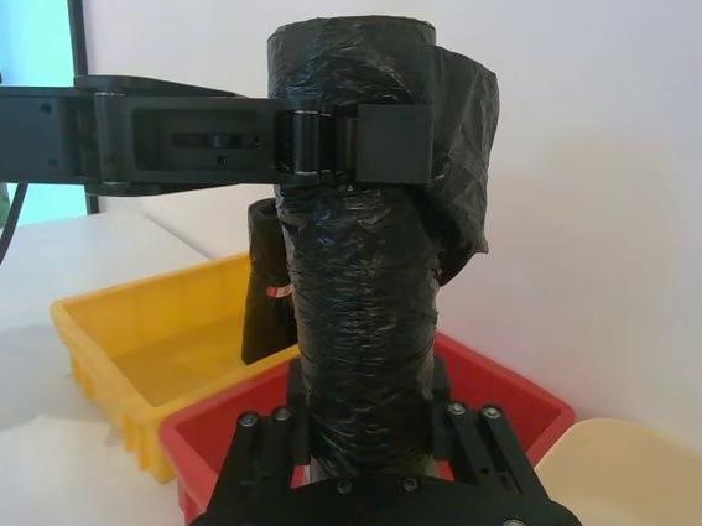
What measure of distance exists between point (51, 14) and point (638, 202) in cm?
118.2

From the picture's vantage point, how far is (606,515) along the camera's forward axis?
0.34 metres

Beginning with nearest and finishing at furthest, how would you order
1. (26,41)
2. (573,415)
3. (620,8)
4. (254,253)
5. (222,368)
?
(620,8)
(573,415)
(254,253)
(222,368)
(26,41)

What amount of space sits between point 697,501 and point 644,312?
0.418 ft

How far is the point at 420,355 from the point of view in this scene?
0.14 meters

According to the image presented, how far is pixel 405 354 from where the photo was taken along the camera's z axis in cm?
13.9

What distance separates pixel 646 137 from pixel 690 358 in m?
0.15

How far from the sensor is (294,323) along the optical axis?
0.44 m

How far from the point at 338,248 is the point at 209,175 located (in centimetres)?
3.7

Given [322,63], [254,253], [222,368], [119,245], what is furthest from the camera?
[119,245]

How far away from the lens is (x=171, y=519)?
0.31m

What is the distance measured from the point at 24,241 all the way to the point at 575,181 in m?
0.66

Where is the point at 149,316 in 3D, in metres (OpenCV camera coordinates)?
(-0.191, 0.051, 0.458)

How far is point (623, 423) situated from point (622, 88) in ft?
0.74

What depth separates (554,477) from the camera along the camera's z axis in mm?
321

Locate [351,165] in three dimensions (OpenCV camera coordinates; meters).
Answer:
(0.000, -0.024, 0.118)

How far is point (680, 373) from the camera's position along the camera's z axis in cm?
32.3

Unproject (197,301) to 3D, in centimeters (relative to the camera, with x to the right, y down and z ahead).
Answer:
(-15.6, 3.9, 49.2)

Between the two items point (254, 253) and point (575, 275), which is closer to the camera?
point (575, 275)

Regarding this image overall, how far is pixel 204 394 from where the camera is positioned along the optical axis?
0.32 meters

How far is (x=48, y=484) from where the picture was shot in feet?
1.06

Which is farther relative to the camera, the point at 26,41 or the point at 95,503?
the point at 26,41

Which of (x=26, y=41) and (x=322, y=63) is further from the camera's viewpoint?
(x=26, y=41)
